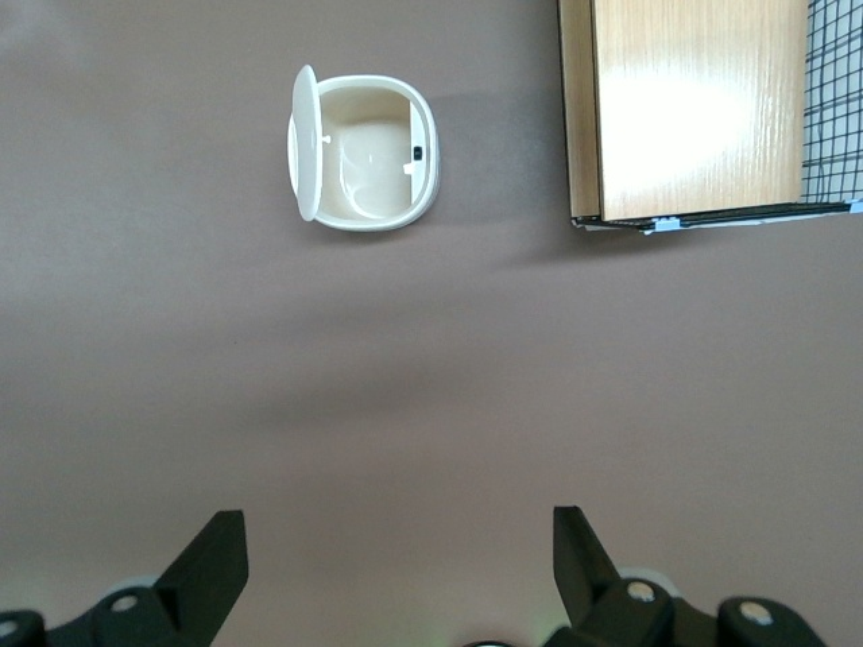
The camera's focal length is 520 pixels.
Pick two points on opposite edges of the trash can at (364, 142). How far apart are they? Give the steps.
Real size ~ 13.9 cm
Edge pixels: (354, 231), (373, 76)
Size in pixels = sqrt((373 - 354)**2 + (231 - 76)**2) = 156 px
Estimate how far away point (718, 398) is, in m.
0.604
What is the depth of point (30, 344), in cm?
65.5
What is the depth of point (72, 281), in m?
0.636
